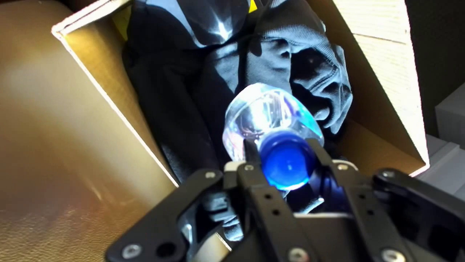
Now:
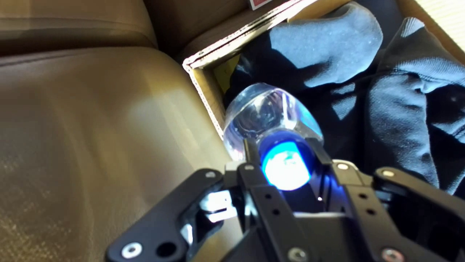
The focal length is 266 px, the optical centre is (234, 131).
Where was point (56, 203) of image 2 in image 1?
out of view
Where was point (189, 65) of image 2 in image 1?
[60, 32]
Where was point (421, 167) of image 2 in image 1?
hidden
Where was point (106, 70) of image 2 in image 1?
out of view
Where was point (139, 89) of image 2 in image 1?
[8, 57]
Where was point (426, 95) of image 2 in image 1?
[292, 56]
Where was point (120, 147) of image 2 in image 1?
out of view
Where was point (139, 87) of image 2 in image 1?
[8, 54]
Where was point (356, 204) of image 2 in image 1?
on the gripper
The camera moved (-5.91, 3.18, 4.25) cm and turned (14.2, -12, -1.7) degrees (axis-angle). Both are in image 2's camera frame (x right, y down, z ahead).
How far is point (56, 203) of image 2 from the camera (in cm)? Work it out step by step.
Match in image 1: out of view, so can't triangulate
Depth by eye ≈ 13.4 cm
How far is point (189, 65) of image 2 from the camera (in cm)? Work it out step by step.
Match in image 1: (60, 32)
Lens distortion: small
Corrected for the turn = (60, 32) rotated by (-14.2, 12, 1.7) degrees = (140, 105)
Disparity in x = 140 - 189 = -49 px
Pixels from centre = 140 - 234 = -94 px
Depth = (focal length × move right - pixels from centre × move ahead) / disparity = (266 × (-5.91) - (-94) × 4.25) / (-49) = (-1572.06 - (-399.5)) / (-49) = -1172.56 / (-49) = 23.9 cm
